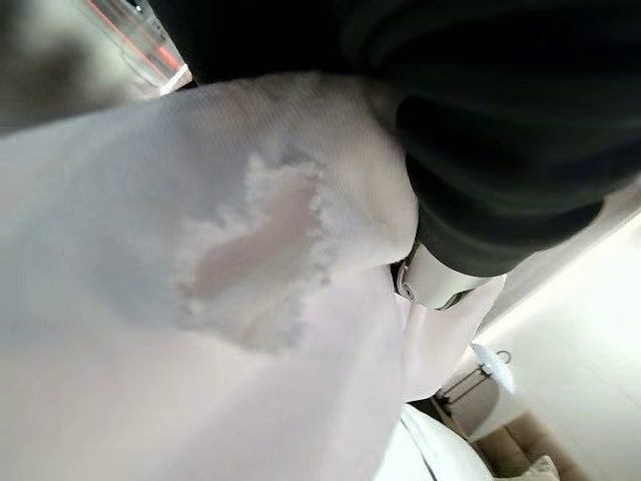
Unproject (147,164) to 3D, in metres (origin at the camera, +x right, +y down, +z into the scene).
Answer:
(-0.046, -0.024, 0.081)

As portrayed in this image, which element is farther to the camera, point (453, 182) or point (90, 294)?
point (90, 294)

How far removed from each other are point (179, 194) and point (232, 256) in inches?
0.82

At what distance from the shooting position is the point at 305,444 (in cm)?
11.3

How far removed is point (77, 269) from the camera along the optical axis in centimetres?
9.0

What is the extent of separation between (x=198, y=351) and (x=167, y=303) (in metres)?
0.017

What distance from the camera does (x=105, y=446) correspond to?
85mm

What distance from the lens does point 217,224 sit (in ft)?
0.269

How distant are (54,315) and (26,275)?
15mm

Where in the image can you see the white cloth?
(201, 302)

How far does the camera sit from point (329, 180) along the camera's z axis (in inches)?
3.28

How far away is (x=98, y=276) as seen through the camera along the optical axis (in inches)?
3.41

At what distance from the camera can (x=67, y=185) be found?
0.085 metres

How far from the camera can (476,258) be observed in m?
0.075

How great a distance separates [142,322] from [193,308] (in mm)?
15

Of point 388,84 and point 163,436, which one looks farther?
point 163,436

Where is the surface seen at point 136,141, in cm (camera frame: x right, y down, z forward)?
(-4.8, -2.9, 7.9)
